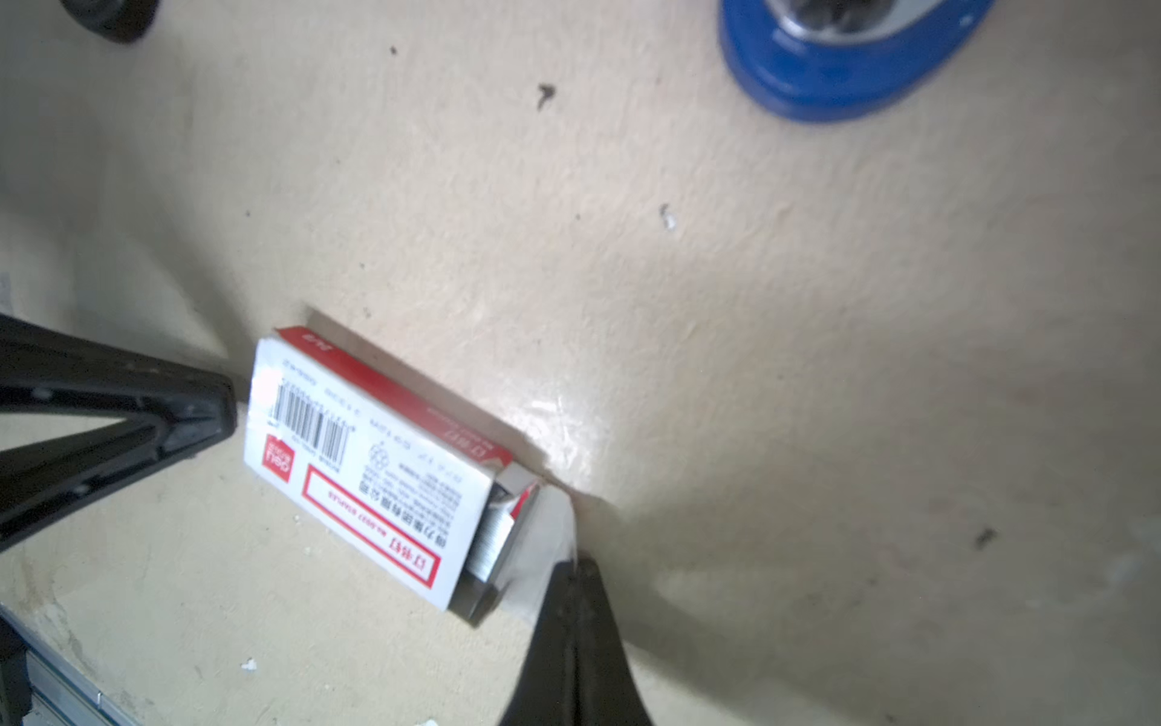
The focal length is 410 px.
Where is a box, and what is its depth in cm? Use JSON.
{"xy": [377, 462], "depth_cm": 9.7}
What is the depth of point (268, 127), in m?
0.103
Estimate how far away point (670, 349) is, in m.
0.082
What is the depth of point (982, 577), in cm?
7.2
